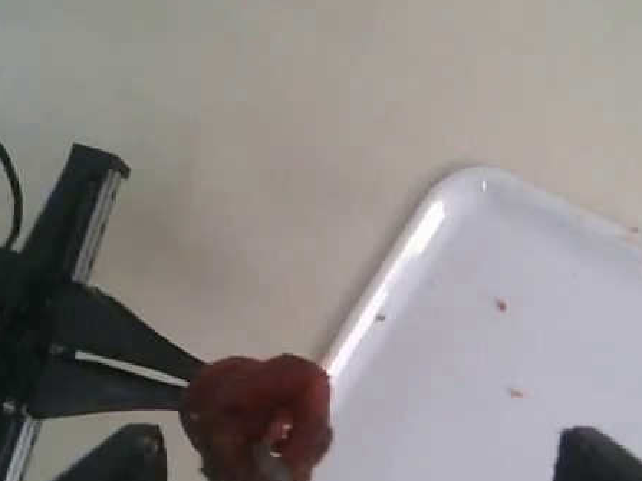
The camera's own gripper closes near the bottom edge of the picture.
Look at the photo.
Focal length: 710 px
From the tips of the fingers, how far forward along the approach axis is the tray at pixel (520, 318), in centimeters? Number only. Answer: 17.3
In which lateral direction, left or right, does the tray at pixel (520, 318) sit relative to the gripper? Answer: right
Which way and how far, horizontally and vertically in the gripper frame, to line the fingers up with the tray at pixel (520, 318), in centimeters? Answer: right: 7.1 / down: 4.9
